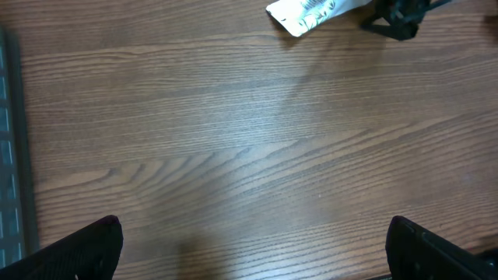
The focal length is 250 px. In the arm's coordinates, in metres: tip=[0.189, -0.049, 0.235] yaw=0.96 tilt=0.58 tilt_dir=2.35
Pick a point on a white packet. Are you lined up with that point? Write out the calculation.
White packet: pixel (299, 15)
Going straight down, the gripper lands at: (227, 186)
Offset right in the image ≈ 0.097 m
Offset up in the image ≈ 0.241 m
Image right, in the arm's axes = (cos(yaw), sin(yaw)) = (cos(0.96), sin(0.96)) = (0.574, 0.819)
Image up, in the arm's axes = (-sin(yaw), cos(yaw)) = (-0.819, 0.574)
Move = offset right · image right + offset up · image up = 0.097 · (0.574, 0.819) + 0.241 · (-0.819, 0.574) = (-0.142, 0.218) m
Goal = tip + move = (0.189, -0.049) + (-0.142, 0.218) = (0.047, 0.169) m
Length of the move = √((-0.142)² + 0.218²) = 0.260 m
Lined up (within 0.02 m)? 0.260 ≥ 0.02, so no
